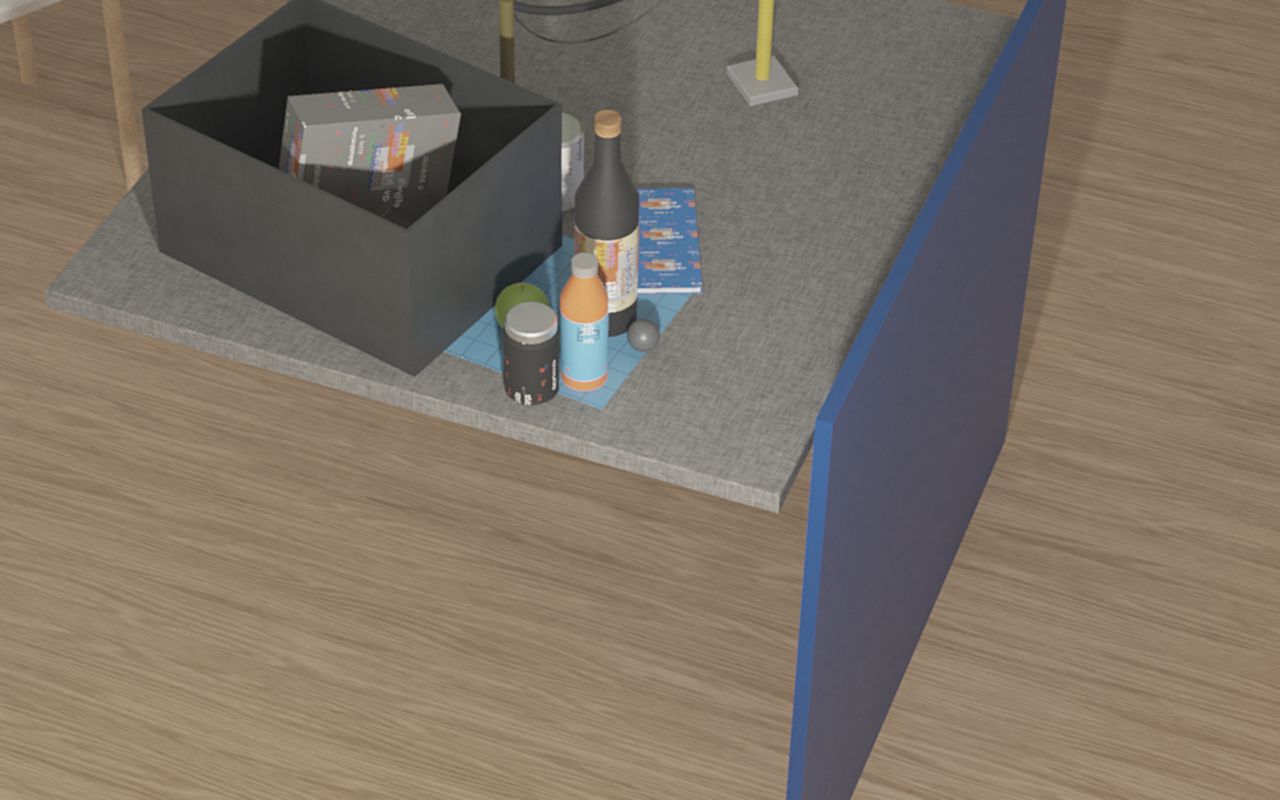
Straight-line distance, the box at pixel <373, 145> to the jar at pixel <531, 353>: 0.3 metres.
The Euclidean distance from the bottle at pixel <610, 222> to the surface at <1037, 364> measures 1.5 metres.
As far as I can tell, the bottle at pixel <610, 222> is 3.3 metres from the camera.
The ball at pixel <643, 335> and the surface at <230, 163> are 0.5 metres apart.
